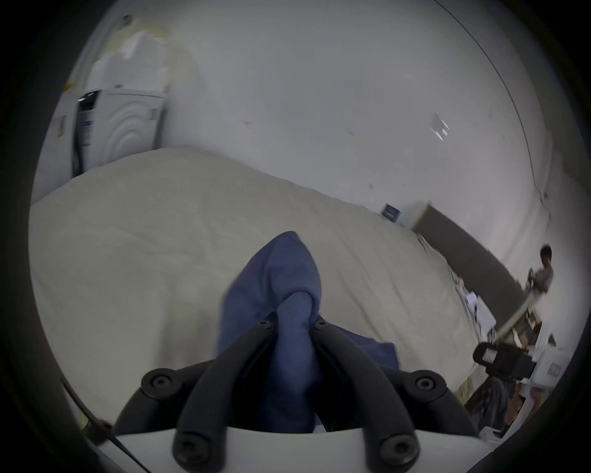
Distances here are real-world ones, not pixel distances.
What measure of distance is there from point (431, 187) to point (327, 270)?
59.19 inches

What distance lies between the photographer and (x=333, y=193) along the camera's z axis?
1235 millimetres

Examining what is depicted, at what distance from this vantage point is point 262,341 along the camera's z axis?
74mm

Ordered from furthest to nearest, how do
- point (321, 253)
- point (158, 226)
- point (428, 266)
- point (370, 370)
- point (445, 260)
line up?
1. point (445, 260)
2. point (428, 266)
3. point (321, 253)
4. point (158, 226)
5. point (370, 370)

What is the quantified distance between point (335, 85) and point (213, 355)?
1.349 metres

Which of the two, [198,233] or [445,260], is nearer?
[198,233]

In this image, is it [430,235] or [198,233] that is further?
[430,235]

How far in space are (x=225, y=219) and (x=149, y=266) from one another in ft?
0.795

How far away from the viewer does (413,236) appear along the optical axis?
1.171 meters

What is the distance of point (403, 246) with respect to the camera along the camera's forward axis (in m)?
0.862

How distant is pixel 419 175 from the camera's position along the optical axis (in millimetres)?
1183

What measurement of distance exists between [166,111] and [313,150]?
3.624 feet

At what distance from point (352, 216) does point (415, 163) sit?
840 mm

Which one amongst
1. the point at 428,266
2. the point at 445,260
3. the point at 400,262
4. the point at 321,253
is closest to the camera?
the point at 321,253

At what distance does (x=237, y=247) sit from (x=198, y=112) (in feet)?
3.585

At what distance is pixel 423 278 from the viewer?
2.106 ft

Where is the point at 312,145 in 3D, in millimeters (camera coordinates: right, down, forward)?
(110, -600, 1046)

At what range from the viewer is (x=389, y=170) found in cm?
115.7

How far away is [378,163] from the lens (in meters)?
1.128

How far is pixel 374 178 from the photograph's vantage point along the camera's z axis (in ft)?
3.908

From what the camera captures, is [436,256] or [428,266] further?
[436,256]

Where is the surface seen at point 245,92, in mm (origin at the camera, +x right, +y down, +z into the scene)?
(-314, -903, 820)

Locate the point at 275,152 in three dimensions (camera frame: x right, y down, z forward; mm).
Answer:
(-133, -551, 1054)
